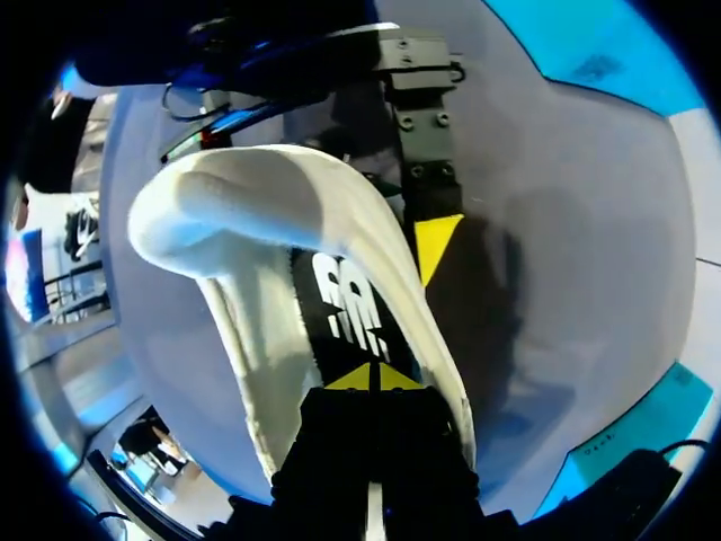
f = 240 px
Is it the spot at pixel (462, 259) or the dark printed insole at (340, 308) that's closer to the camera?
dark printed insole at (340, 308)

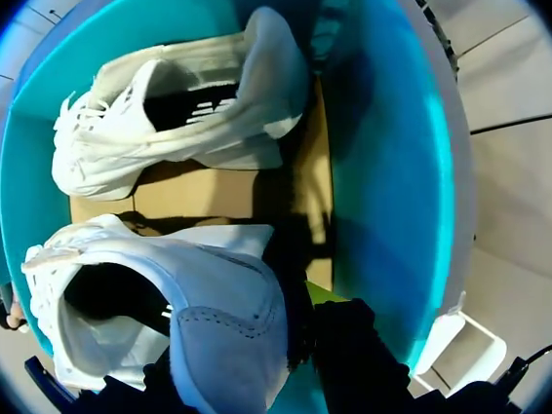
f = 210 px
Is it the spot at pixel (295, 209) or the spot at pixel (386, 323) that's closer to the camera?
spot at pixel (386, 323)

